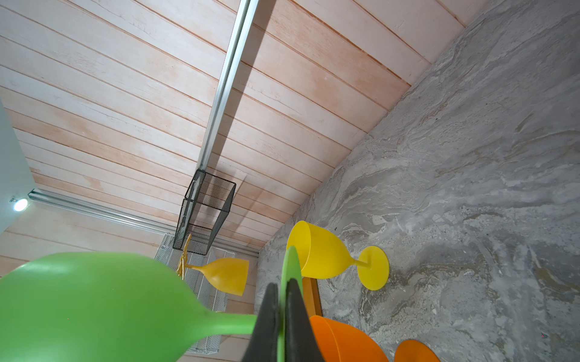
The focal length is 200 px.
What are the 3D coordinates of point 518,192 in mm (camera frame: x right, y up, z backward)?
(288, -16, -241)

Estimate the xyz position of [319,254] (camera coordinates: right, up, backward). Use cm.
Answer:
(6.3, -11.0, -31.3)

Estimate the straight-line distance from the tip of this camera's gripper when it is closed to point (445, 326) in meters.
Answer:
0.307

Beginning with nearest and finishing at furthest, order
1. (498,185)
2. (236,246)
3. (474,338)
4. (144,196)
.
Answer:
1. (474,338)
2. (498,185)
3. (144,196)
4. (236,246)

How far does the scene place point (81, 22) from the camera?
434 millimetres

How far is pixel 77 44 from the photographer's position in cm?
46.7

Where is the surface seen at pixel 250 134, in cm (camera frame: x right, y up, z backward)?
(-8.3, 12.3, -60.1)

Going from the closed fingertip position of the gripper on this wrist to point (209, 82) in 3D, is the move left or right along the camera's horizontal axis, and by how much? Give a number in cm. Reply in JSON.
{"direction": "left", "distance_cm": 17.3}

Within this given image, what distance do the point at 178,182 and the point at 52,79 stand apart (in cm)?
41.1

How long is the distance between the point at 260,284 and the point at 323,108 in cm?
73.4

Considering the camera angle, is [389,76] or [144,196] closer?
[389,76]

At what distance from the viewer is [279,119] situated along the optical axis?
562 millimetres

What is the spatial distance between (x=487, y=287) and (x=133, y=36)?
73.4 centimetres

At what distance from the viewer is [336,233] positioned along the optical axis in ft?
1.725

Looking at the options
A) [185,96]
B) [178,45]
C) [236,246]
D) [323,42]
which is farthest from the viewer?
[236,246]

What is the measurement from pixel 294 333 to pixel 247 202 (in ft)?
2.515

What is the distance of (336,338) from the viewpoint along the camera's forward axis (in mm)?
216

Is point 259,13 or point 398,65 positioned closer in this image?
point 259,13

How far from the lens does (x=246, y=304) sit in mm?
898

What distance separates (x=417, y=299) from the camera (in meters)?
0.305

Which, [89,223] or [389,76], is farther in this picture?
[89,223]

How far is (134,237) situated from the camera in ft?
2.962

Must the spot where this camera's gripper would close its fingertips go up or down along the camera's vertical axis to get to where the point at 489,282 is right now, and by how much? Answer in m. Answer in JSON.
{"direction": "down", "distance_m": 0.065}

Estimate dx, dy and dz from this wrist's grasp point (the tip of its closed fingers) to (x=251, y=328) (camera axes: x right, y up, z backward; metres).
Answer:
(-0.014, -0.019, -0.006)

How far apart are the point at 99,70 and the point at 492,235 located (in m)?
0.819

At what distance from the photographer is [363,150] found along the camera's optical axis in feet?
1.729

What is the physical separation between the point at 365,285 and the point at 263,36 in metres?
0.515
